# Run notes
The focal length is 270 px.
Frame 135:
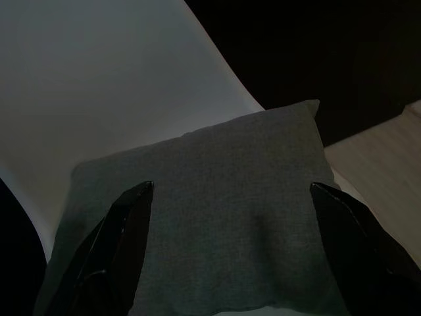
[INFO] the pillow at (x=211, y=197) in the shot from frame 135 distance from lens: 284 mm
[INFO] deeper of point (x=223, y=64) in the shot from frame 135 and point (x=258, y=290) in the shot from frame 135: point (x=223, y=64) in the shot from frame 135
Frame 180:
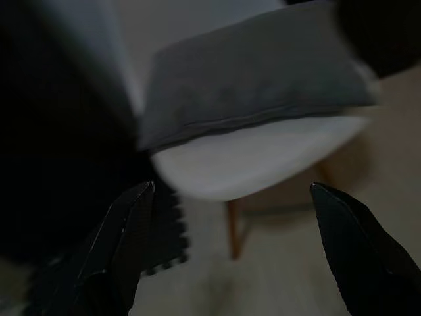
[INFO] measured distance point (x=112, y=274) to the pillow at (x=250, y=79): 399 mm
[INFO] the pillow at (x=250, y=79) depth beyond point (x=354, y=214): 344 mm
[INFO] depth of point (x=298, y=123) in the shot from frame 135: 311 mm
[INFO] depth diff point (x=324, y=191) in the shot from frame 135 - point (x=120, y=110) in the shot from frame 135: -316 mm
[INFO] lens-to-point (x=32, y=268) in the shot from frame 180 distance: 915 mm
